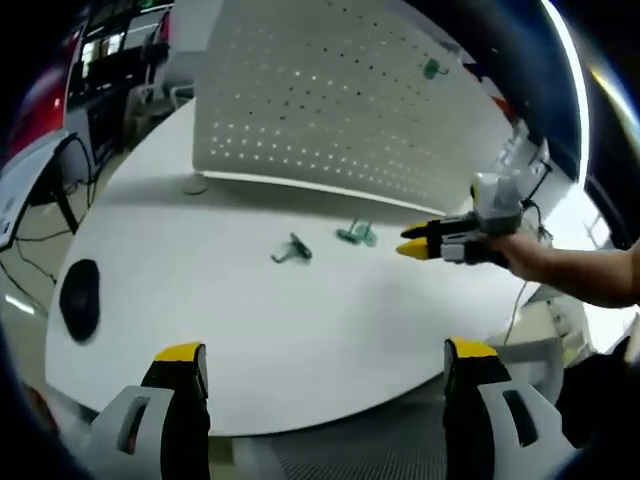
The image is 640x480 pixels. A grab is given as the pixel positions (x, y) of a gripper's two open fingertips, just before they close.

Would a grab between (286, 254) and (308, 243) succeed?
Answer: Yes

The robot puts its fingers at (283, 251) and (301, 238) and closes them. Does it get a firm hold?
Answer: Yes

